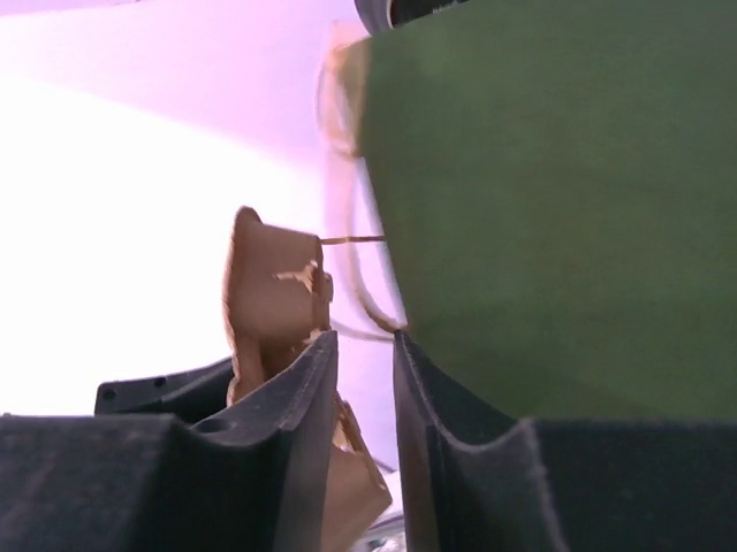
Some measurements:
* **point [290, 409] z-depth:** 8.2 cm
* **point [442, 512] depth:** 6.1 cm
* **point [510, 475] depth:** 3.9 cm
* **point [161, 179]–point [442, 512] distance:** 78.8 cm
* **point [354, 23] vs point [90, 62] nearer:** point [90, 62]
